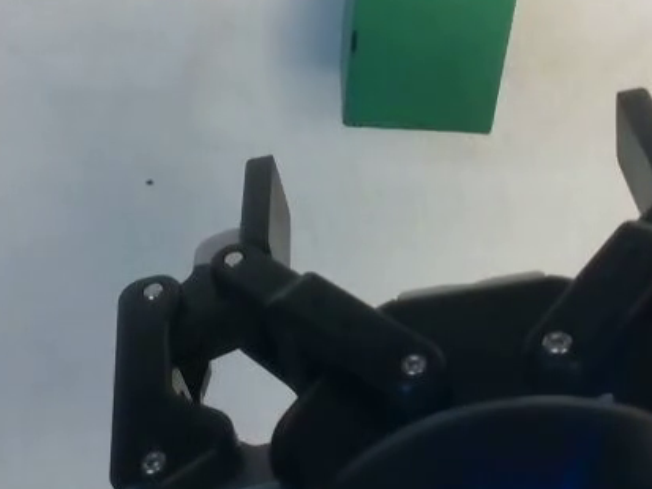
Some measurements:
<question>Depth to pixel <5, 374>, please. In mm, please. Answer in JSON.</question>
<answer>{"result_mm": 434}</answer>
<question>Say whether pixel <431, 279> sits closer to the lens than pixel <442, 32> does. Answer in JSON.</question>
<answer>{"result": false}</answer>
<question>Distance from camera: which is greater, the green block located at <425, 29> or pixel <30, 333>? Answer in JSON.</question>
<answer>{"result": "pixel <30, 333>"}</answer>
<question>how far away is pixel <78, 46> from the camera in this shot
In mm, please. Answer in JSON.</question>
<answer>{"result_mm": 349}</answer>
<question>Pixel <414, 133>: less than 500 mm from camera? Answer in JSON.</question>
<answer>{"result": true}</answer>
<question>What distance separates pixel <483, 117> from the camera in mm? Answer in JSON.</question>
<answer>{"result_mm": 311}</answer>
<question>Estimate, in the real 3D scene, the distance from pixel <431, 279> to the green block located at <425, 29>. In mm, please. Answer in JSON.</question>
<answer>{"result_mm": 140}</answer>
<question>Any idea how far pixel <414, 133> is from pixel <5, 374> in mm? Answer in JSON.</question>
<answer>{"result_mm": 216}</answer>
